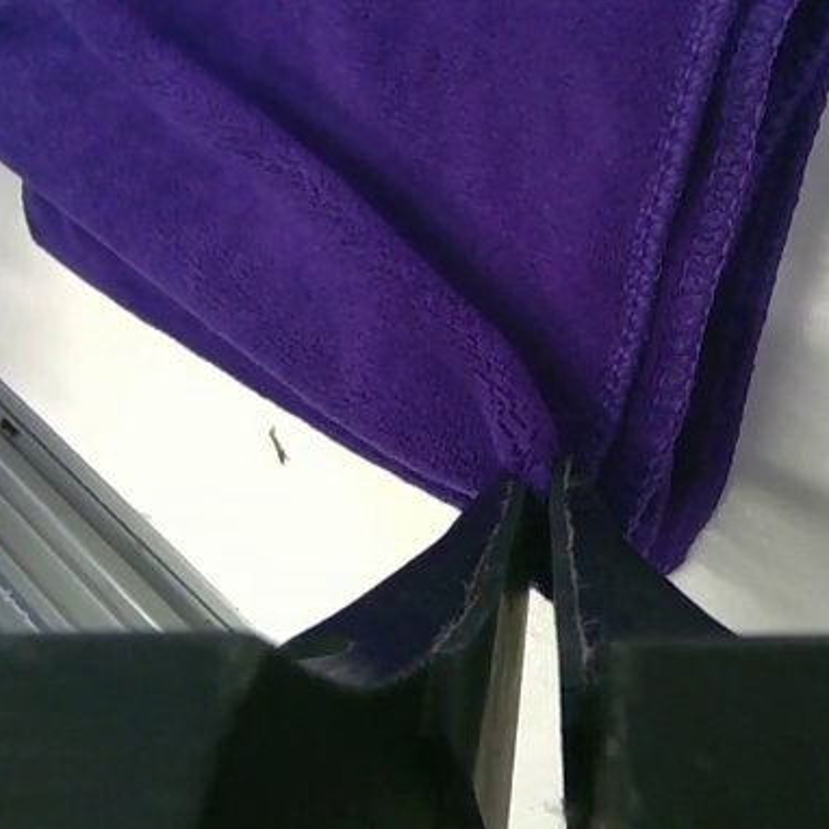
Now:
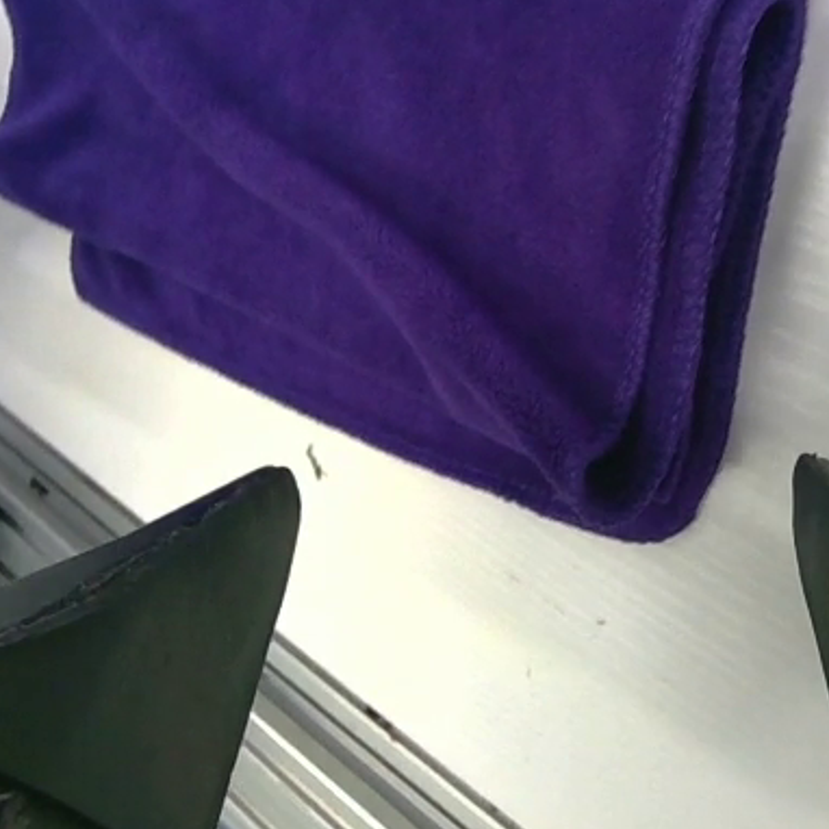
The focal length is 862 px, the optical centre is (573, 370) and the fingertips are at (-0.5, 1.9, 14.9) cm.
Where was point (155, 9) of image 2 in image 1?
out of view
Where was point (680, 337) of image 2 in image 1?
[665, 387]
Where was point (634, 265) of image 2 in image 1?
[618, 300]
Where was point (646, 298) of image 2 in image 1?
[630, 341]
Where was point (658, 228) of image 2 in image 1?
[652, 259]
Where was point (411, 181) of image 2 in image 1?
[365, 158]
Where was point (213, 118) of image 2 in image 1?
[152, 52]
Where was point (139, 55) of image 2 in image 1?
out of view
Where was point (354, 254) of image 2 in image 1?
[309, 226]
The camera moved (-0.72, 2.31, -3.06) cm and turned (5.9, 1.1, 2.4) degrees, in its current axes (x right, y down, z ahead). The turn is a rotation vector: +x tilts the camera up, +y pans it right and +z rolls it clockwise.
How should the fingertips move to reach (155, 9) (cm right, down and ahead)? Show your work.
Match in image 1: out of view, so can't triangulate
Depth by eye ~ 25.8 cm
Right of the camera ~ -12.7 cm
Down from the camera ~ -11.0 cm
From the fingertips = (right, down, depth) - fingertips = (-12.7, -11.0, 25.8) - (-0.5, 1.9, 14.9) = (-12.2, -12.9, 10.9) cm
Would closing now pinch that exact spot? no
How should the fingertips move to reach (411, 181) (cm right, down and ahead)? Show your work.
Match in image 1: (365, 158)
Lens distortion: small
Without the rotation = (365, 158) rotated by (-5.9, -1.1, -2.4) degrees = (345, 258)
Disparity in y = 258 - 181 = 77 px
Pixels from centre = 258 - 370 = -112 px
Depth = (focal length * move down - pixels from centre * move ahead) / disparity = (862 * 2.31 - (-112) * (-3.06)) / 77 = (1991.22 - 342.72) / 77 = 1648.5 / 77 = 21.4 cm
Right of the camera = (x - centre x) * depth / focal length = (411 - 573) * 21.4 / 862 = -4.0 cm
Down from the camera = (y - centre y) * depth / focal length = (181 - 370) * 21.4 / 862 = -4.7 cm
From the fingertips = (right, down, depth) - fingertips = (-4.0, -4.7, 21.4) - (-0.5, 1.9, 14.9) = (-3.5, -6.6, 6.5) cm
Would closing now pinch that exact spot? no
